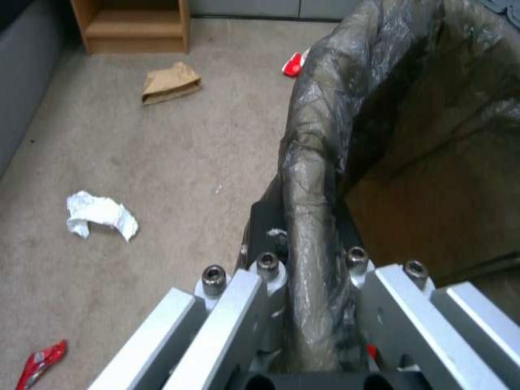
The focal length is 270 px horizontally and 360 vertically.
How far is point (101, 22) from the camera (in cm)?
104.8
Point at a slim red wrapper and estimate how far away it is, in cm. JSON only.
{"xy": [41, 359], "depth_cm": 44.9}
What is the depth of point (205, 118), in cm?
84.7
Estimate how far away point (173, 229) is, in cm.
60.8
